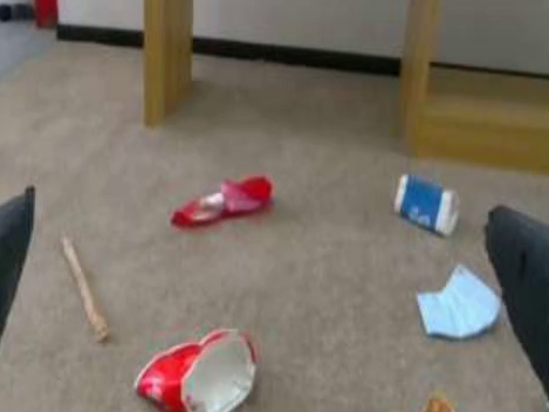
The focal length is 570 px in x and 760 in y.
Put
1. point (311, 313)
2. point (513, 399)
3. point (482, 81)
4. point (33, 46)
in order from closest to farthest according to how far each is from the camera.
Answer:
point (513, 399)
point (311, 313)
point (482, 81)
point (33, 46)

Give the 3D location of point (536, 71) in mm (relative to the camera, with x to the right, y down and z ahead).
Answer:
(839, -322, 1941)

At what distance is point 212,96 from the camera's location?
171.9 cm

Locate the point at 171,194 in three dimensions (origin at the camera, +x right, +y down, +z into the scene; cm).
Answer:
(-21.7, -1.7, 119.9)

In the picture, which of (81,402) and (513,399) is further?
(513,399)

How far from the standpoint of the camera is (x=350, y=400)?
0.77 m

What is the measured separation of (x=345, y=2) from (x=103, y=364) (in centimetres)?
144.4

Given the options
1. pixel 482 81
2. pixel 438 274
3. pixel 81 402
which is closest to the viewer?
pixel 81 402

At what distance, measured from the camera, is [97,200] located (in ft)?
3.79

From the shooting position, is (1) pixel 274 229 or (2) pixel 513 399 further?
(1) pixel 274 229

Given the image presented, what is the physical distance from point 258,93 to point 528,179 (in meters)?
0.77

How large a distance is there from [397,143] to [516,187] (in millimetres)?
294

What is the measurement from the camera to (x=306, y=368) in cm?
81.6

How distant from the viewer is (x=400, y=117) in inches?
65.78

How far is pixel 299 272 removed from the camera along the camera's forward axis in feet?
3.29

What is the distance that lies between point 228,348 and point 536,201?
853mm

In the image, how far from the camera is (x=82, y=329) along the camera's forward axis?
834 millimetres

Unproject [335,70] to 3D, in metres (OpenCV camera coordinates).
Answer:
(0.205, -0.346, 2.013)

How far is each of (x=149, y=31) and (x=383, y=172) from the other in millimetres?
631

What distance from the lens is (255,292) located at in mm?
949

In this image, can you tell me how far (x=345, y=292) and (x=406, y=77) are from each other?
0.79 metres

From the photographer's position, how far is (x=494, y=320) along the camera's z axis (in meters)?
0.91

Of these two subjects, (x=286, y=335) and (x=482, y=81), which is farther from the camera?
(x=482, y=81)
